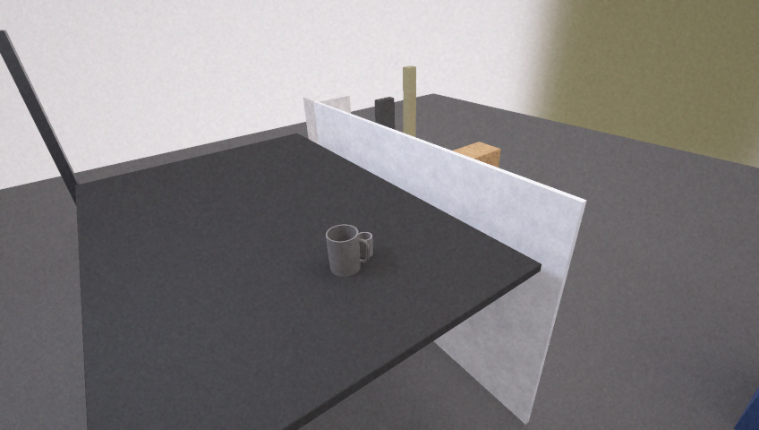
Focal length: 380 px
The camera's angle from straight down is 60 degrees.
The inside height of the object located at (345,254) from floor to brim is 12 cm.
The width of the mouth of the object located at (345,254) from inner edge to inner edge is 8 cm.
